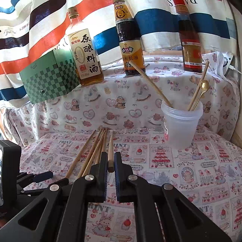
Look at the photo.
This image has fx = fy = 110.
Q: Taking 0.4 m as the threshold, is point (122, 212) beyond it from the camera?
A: no
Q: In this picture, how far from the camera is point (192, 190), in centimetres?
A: 14.6
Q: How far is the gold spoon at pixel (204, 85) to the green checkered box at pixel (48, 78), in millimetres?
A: 385
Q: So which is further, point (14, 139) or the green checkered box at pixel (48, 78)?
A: point (14, 139)
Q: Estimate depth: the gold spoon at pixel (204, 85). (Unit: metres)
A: 0.192
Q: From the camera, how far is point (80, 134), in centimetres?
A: 35.5
